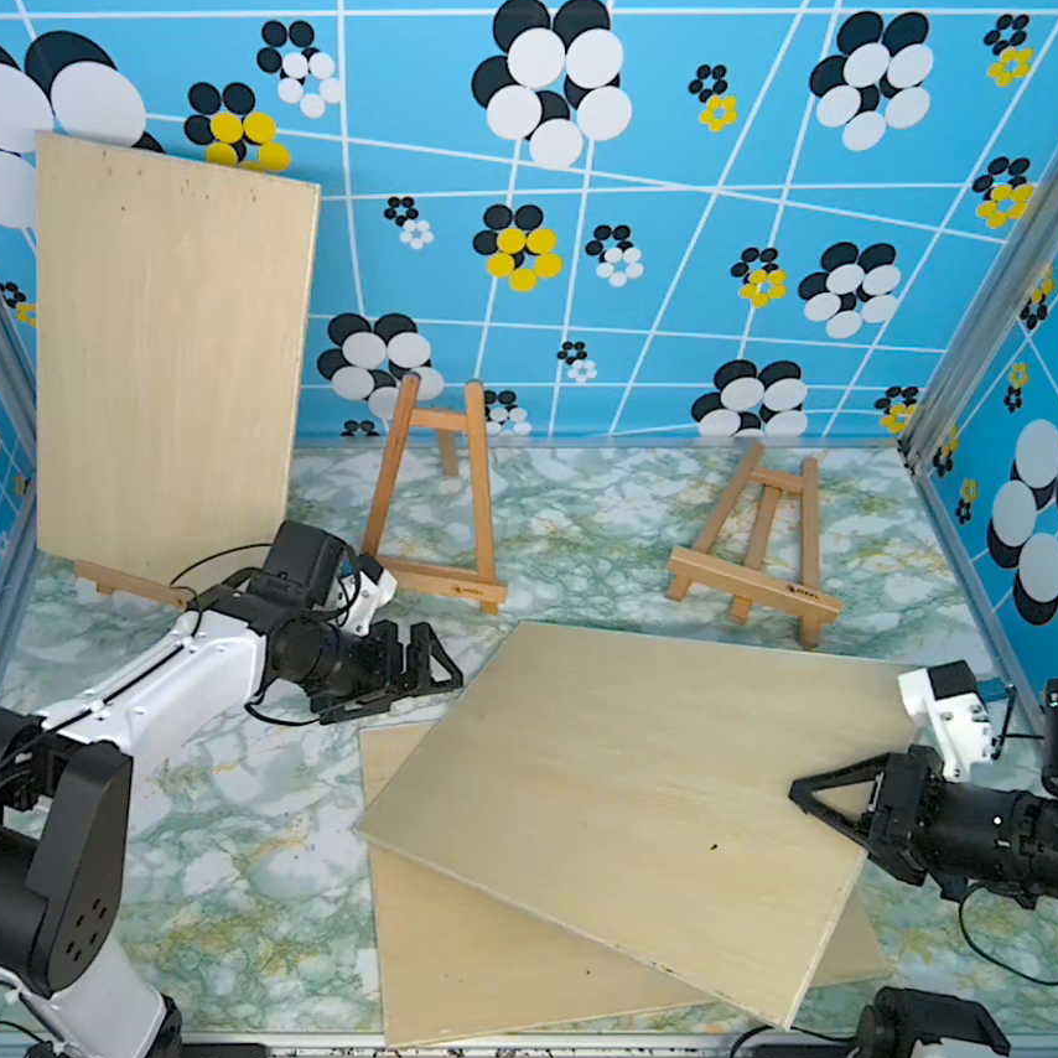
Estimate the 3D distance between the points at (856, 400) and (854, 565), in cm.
24.1
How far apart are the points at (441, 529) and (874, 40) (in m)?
0.679
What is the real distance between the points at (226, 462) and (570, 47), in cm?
52.9
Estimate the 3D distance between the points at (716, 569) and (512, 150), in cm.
51.5
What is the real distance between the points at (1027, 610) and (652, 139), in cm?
68.6
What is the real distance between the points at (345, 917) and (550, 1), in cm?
87.7
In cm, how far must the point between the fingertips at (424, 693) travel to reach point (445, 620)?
18.4
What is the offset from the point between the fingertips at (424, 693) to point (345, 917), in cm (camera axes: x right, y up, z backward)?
-7.4, -20.2, 3.3
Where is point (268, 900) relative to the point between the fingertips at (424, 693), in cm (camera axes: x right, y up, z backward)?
-14.6, -19.0, 2.5
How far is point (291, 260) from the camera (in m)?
0.844
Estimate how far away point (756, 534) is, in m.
1.127
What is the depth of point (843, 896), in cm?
58.3
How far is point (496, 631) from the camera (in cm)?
104.4
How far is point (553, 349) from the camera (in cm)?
117.1
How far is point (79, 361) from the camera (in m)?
0.944
